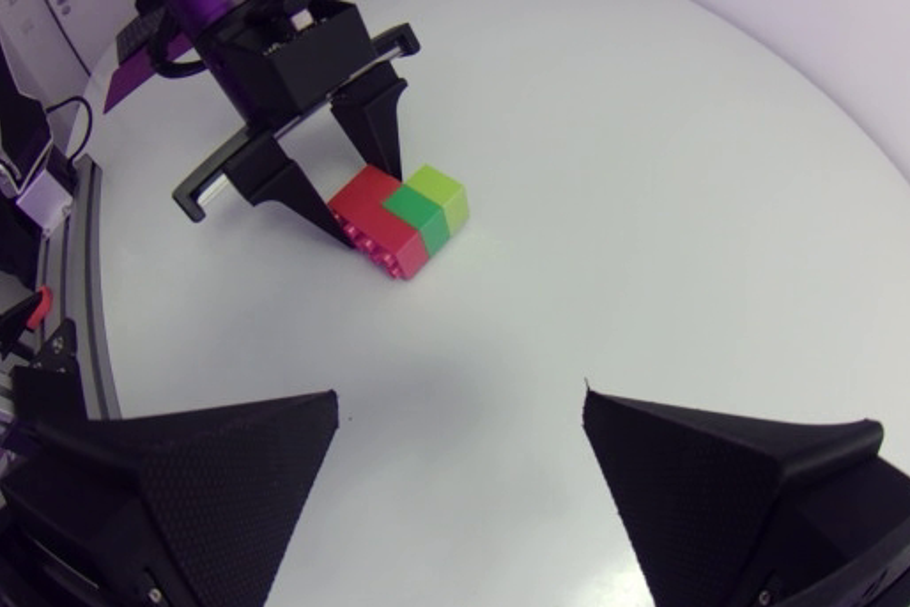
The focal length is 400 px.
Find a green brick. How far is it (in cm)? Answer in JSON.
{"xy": [408, 204], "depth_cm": 22.3}
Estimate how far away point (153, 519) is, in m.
0.038
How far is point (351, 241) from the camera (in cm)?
23.5
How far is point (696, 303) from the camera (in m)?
0.226
